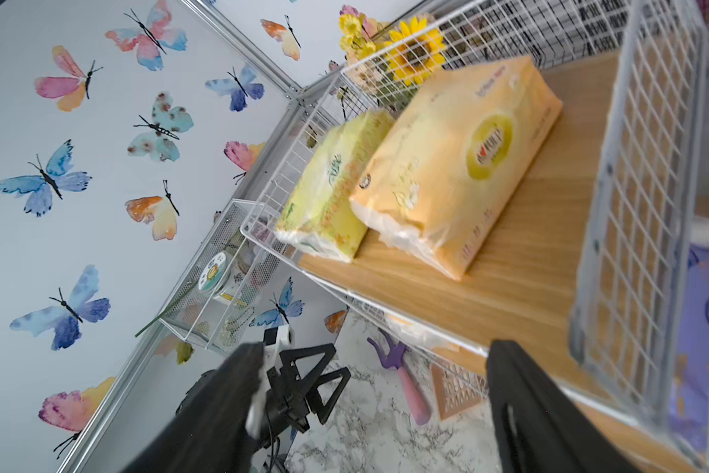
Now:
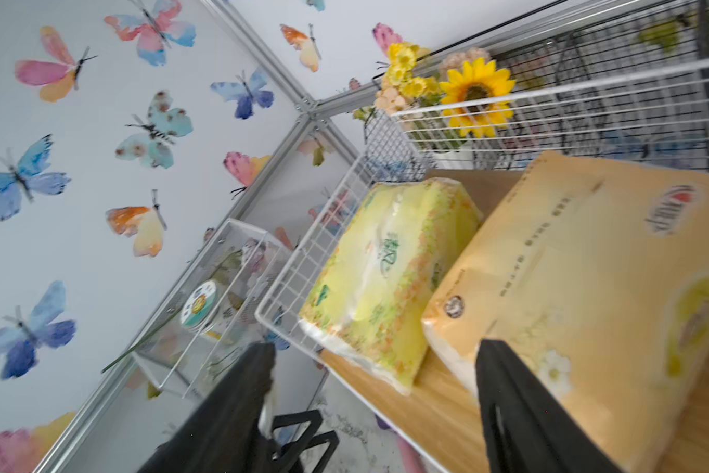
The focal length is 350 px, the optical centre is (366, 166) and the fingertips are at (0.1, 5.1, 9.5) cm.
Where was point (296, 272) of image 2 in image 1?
[270, 198]
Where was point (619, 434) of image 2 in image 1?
[436, 213]
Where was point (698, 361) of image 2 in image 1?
[508, 176]
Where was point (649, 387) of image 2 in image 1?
[459, 183]
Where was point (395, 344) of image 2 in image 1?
[332, 221]
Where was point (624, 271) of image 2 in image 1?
[455, 124]
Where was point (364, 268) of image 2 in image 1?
[318, 184]
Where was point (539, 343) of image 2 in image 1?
[407, 182]
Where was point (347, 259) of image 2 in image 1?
[307, 182]
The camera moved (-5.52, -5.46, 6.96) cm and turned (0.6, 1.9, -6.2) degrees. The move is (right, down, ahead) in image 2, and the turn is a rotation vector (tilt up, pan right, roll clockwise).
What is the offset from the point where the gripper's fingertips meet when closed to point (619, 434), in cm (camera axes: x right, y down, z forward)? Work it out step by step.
In image 1: (436, 213)
Lens distortion: small
Without the rotation = (436, 213) rotated by (-0.6, -1.9, 6.2) degrees = (418, 223)
Parallax in y = 223 - 434 = -211 px
Pixels from centre = 223 - 166 = 57 px
Depth = (focal length * move down - pixels from centre * move ahead) / parallax = (350 * (-5.46) - 57 * 6.96) / (-211) = (-1911 - 396.72) / (-211) = -2307.72 / (-211) = 10.9 cm
Right of the camera ≈ 7.9 cm
Down from the camera ≈ 7.8 cm
From the fingertips = (right, down, depth) - fingertips = (7.9, 7.8, 10.9) - (0.1, 5.1, 9.5) = (7.8, 2.7, 1.4) cm
If I closed now, would that point be between the fingertips? no
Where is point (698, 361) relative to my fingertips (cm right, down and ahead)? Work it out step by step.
In image 1: (508, 176)
Lens distortion: small
Without the rotation = (508, 176) rotated by (-0.6, -1.9, 6.2) degrees = (493, 194)
Parallax in x = 493 - 698 = -205 px
Pixels from centre = 493 - 366 = 127 px
Depth = (focal length * move right - pixels from centre * move ahead) / parallax = (350 * (-5.52) - 127 * 6.96) / (-205) = (-1932 - 883.92) / (-205) = -2815.92 / (-205) = 13.7 cm
Right of the camera ≈ 13.1 cm
Down from the camera ≈ 7.2 cm
From the fingertips = (right, down, depth) - fingertips = (13.1, 7.2, 13.7) - (0.1, 5.1, 9.5) = (13.0, 2.1, 4.2) cm
If I closed now, would that point be between the fingertips? no
